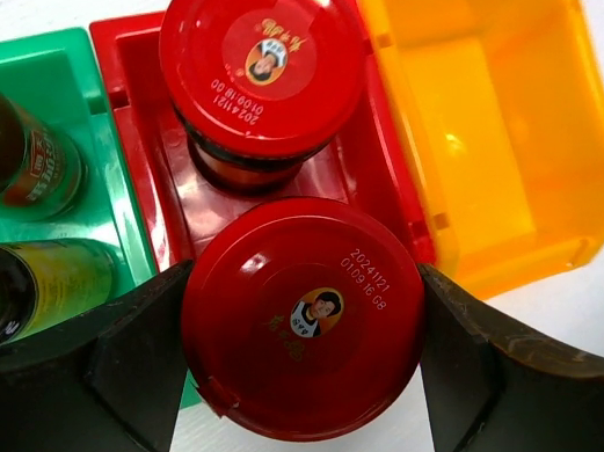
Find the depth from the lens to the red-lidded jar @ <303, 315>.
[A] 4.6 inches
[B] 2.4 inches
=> [A]
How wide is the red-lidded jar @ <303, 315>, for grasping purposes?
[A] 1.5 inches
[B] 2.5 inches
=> [B]
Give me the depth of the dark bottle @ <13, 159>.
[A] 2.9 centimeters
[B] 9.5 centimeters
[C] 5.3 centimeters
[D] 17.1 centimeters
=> [D]
